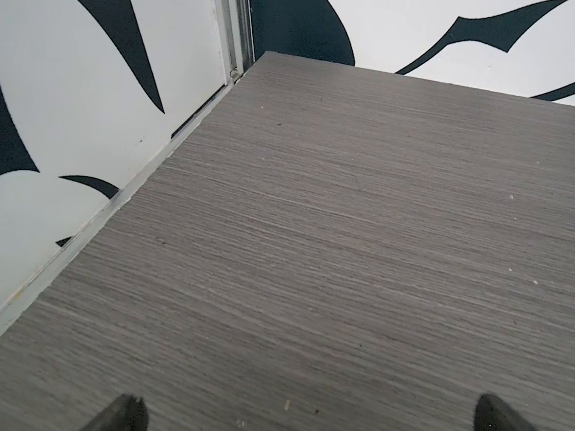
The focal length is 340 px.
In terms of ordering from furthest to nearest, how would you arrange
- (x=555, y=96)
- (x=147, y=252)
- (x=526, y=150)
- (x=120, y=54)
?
(x=555, y=96) > (x=120, y=54) > (x=526, y=150) > (x=147, y=252)

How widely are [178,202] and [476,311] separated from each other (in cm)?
21.3

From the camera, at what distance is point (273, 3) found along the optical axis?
43.0 cm

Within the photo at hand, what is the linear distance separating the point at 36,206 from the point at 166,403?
0.641 ft

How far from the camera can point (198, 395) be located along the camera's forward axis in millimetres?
171

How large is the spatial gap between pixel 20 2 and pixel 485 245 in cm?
34.4

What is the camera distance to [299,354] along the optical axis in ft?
0.597

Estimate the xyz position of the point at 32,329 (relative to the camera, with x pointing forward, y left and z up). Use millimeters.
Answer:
(197, 141, -59)

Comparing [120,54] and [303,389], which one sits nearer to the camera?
[303,389]

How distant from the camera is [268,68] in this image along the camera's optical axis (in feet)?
1.327

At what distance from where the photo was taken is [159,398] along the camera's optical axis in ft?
0.559

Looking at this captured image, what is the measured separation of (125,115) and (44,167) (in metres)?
0.088

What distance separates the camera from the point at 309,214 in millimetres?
251

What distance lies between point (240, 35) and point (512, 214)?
0.371 meters

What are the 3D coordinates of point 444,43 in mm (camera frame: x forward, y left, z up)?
(384, -179, 182)

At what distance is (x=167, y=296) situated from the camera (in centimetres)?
20.9

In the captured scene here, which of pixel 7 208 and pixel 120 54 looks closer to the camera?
pixel 7 208

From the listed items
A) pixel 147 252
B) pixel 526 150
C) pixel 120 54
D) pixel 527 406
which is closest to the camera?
pixel 527 406

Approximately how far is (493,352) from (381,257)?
0.078 meters

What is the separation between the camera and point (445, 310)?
0.642 feet

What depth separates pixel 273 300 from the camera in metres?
0.204

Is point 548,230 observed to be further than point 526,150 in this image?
No

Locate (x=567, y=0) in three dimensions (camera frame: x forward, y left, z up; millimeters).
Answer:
(322, -272, 195)
